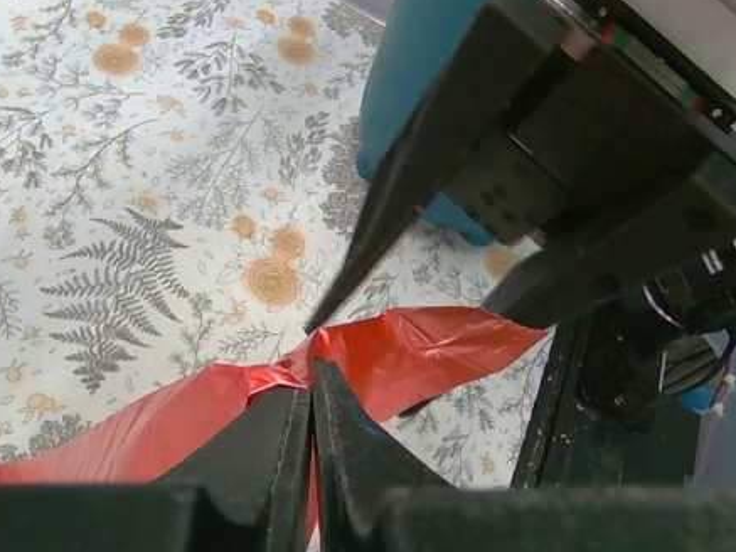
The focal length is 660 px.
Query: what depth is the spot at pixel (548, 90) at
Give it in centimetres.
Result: 18.7 centimetres.
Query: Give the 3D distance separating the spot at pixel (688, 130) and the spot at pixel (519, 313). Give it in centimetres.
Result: 6.8 centimetres.
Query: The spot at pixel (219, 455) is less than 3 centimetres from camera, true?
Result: No.
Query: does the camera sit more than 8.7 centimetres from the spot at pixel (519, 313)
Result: Yes.
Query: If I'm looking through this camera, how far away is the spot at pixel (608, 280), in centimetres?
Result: 19.4 centimetres.
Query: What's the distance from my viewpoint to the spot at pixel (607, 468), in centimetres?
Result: 54.2 centimetres.
